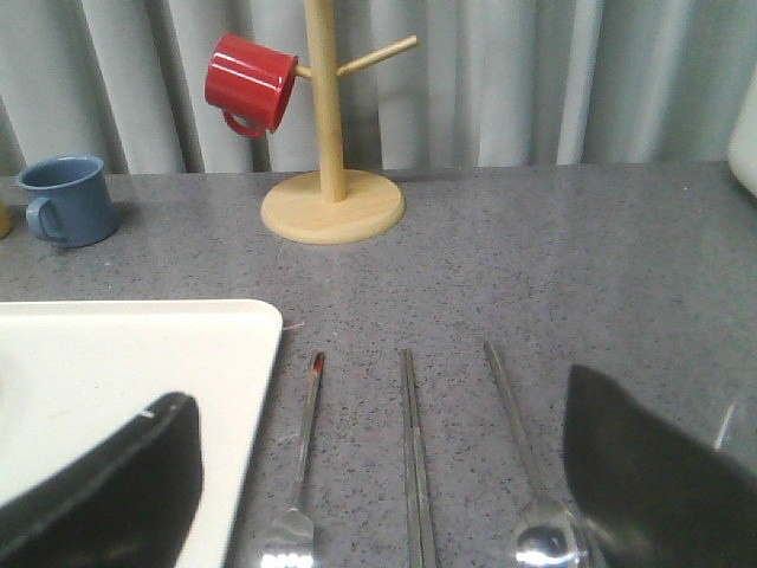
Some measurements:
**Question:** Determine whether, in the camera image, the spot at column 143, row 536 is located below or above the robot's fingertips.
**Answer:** below

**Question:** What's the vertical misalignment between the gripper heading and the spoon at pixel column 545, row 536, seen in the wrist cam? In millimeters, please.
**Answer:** down: 162

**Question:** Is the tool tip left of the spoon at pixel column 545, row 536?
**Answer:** yes

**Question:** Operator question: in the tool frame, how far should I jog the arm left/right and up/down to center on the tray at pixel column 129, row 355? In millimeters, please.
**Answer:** left: 183; down: 136

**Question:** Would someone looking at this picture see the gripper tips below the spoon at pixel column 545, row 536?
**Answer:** no

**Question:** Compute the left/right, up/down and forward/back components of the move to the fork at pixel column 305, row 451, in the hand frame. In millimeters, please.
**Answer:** left: 46; down: 153; forward: 190

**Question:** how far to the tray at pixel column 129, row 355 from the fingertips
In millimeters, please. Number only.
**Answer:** 358

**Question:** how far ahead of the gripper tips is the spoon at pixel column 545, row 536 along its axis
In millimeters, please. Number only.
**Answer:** 137

